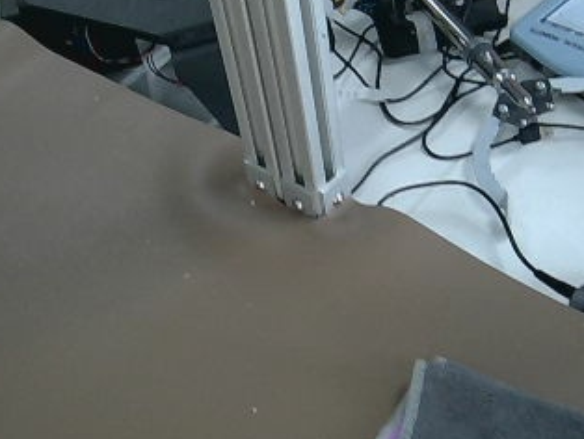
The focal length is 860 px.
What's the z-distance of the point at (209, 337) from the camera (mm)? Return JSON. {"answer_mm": 506}
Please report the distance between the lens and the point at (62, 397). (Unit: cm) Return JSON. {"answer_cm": 49.2}
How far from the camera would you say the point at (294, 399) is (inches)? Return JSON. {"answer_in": 18.5}
